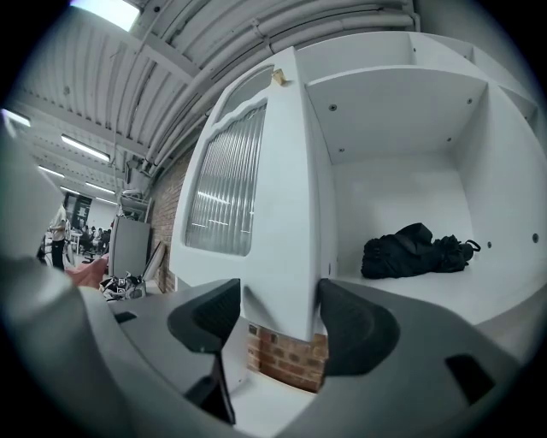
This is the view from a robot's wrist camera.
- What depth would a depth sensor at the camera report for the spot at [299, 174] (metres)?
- 0.103 m.
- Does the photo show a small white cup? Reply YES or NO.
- NO.
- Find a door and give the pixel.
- [282, 213]
